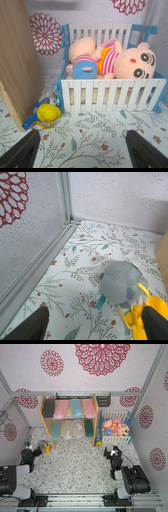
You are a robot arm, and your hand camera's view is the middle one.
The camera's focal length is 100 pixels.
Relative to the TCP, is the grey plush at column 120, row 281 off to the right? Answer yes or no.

Yes

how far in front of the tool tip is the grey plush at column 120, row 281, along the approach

Close to 7.5 centimetres.

